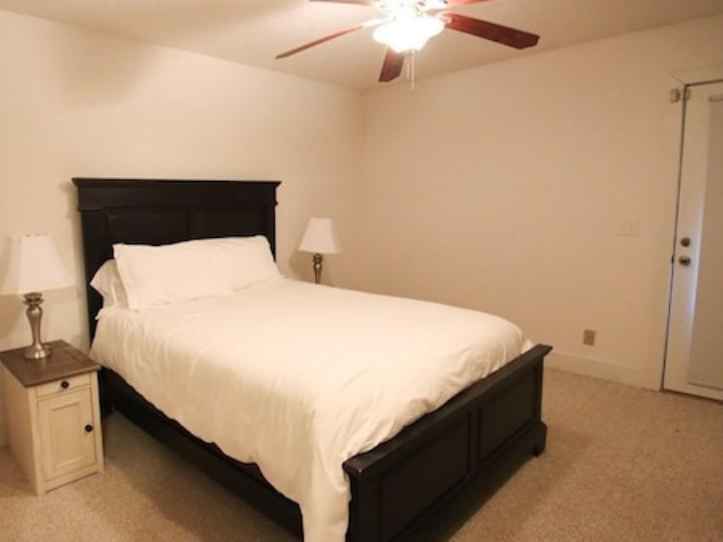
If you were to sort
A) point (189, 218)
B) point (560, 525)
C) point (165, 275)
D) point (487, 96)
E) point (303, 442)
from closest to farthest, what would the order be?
point (303, 442) → point (560, 525) → point (165, 275) → point (189, 218) → point (487, 96)

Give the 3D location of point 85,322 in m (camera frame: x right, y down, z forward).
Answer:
(-1.70, 0.32, 2.71)

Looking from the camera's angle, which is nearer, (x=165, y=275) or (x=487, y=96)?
(x=165, y=275)

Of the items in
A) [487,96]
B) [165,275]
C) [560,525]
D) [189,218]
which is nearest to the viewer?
[560,525]

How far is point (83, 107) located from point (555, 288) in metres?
3.47

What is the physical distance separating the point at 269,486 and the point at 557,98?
3.27 meters

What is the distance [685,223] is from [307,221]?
267 centimetres

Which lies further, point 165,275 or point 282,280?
point 282,280

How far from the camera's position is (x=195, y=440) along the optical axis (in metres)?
2.07

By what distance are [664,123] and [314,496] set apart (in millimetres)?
3195

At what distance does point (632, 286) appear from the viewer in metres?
3.48

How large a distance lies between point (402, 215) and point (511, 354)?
91.9 inches

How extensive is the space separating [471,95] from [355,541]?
11.4 feet

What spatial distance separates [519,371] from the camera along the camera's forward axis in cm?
231

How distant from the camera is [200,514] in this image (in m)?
1.97

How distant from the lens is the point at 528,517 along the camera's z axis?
6.88 ft

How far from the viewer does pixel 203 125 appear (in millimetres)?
3271

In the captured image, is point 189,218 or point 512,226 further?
point 512,226

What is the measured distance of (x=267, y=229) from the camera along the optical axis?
3.70 meters

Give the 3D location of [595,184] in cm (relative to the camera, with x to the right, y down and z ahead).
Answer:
(161, -61, 354)

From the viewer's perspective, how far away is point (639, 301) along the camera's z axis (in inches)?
137

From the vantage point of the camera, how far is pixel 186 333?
83.3 inches

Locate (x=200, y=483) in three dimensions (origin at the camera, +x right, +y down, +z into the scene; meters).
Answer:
(-0.77, 1.01, 2.17)
